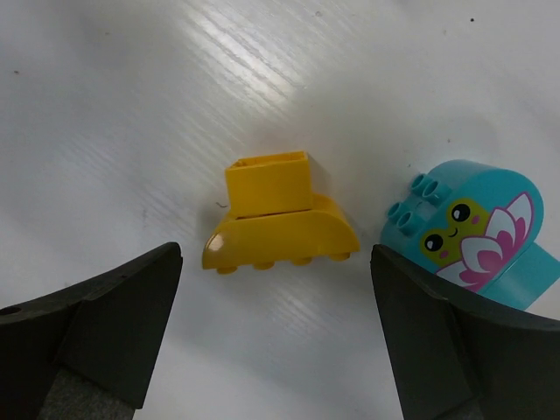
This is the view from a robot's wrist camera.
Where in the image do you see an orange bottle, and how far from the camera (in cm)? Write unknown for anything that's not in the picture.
unknown
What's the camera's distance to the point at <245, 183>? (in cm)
12.8cm
